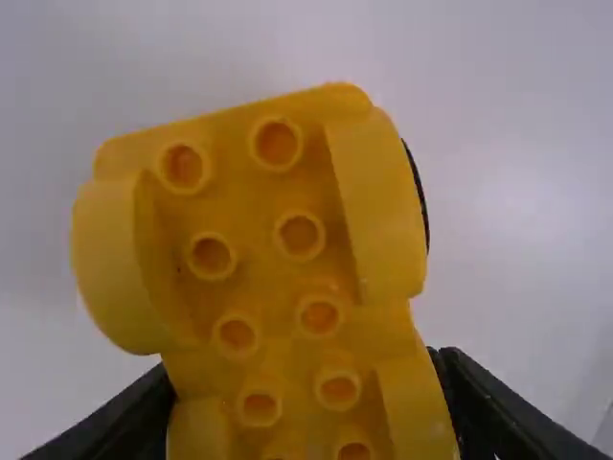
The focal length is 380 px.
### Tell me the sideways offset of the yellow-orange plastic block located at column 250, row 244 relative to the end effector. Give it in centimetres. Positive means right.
-1.2

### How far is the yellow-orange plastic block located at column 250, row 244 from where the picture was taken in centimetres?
6.6

